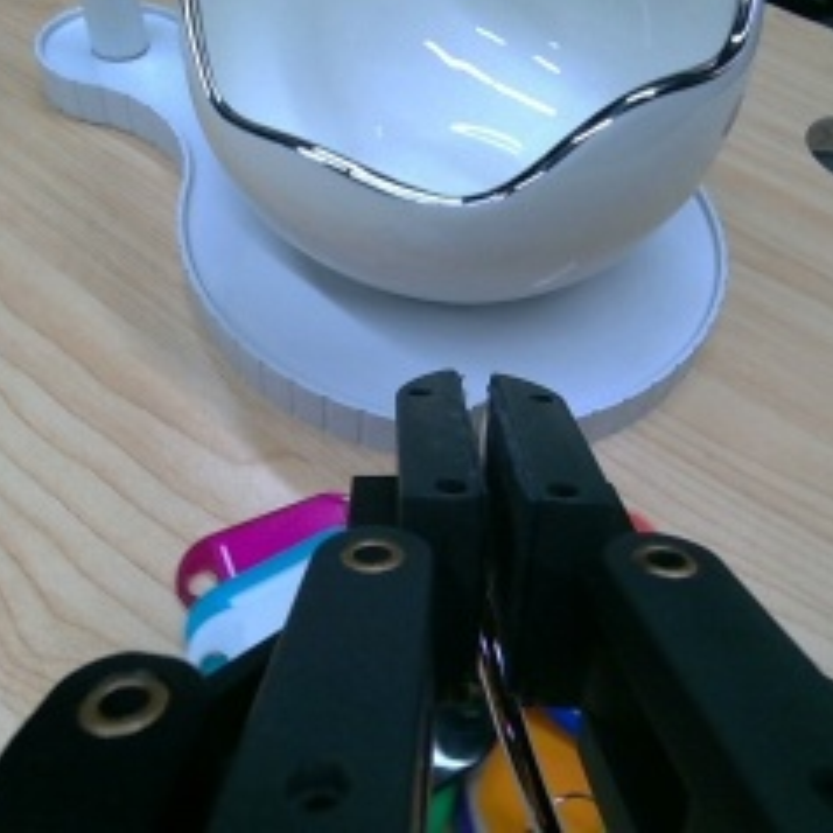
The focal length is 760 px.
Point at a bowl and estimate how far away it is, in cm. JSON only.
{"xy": [460, 138], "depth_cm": 22.9}
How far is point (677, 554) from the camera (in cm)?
7.2
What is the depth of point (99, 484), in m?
0.189
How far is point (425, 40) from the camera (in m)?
0.230
